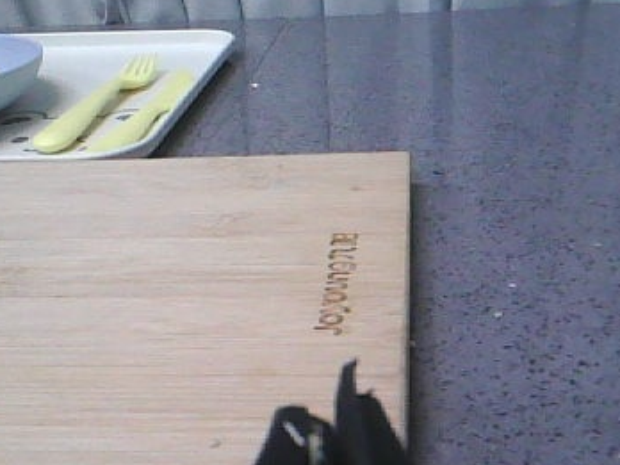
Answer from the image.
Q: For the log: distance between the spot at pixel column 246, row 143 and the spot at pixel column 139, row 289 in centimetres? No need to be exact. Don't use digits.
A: nineteen centimetres
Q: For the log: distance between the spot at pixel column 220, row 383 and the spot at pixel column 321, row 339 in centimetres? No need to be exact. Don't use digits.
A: four centimetres
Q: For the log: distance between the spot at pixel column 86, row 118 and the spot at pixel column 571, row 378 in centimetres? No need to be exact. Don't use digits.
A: thirty-three centimetres
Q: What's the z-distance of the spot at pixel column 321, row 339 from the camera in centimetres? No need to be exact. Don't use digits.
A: twenty-seven centimetres
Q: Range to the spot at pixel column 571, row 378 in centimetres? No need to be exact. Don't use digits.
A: twenty-seven centimetres
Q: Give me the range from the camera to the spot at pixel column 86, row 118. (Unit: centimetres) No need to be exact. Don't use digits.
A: fifty centimetres
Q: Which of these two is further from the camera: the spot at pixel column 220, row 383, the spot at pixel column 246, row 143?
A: the spot at pixel column 246, row 143
